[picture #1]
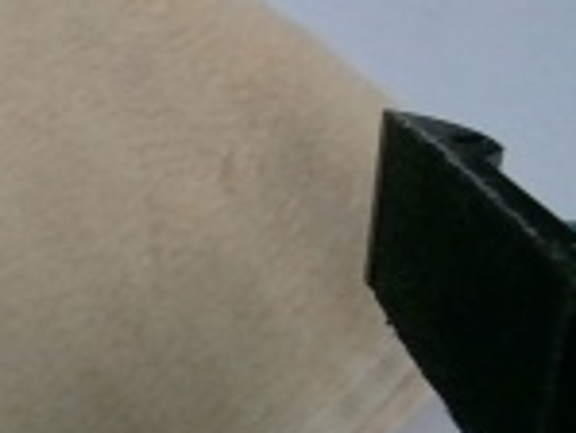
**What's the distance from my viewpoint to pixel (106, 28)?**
19.4 centimeters

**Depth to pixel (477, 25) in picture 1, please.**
21.0 centimeters

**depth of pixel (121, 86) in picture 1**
18.7 centimeters

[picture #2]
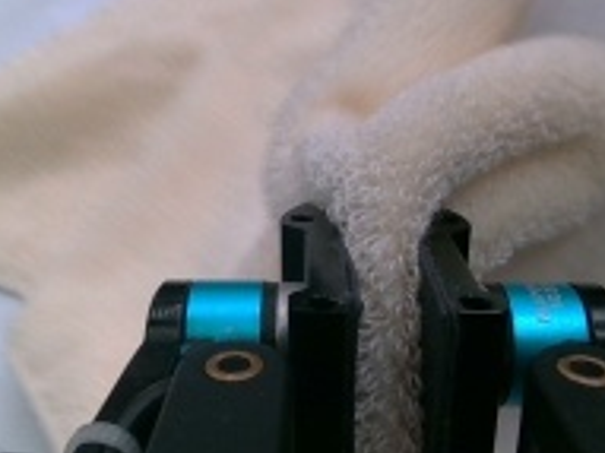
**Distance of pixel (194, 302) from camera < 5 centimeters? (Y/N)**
N

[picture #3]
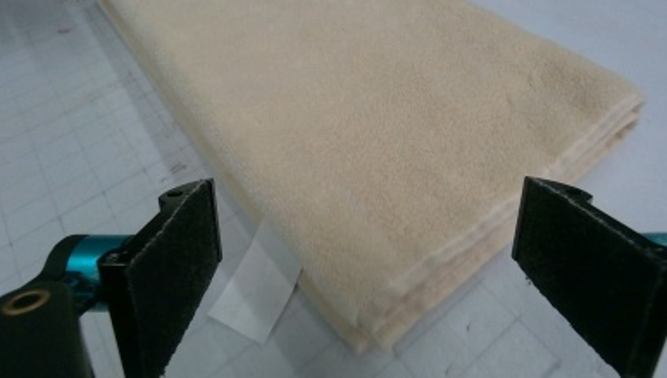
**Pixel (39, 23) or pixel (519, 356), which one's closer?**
Pixel (519, 356)

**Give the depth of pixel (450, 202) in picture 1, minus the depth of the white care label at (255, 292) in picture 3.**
-6.9 centimeters

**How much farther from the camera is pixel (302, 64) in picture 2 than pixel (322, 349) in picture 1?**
19.1 centimeters

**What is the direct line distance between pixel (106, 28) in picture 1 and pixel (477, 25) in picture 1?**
8.7 centimeters

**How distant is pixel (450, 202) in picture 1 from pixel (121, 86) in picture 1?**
11.1 centimeters

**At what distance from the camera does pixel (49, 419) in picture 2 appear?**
25.1 centimeters

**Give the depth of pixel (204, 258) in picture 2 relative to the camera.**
29.2 centimeters

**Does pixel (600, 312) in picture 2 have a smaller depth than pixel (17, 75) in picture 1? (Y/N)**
Y

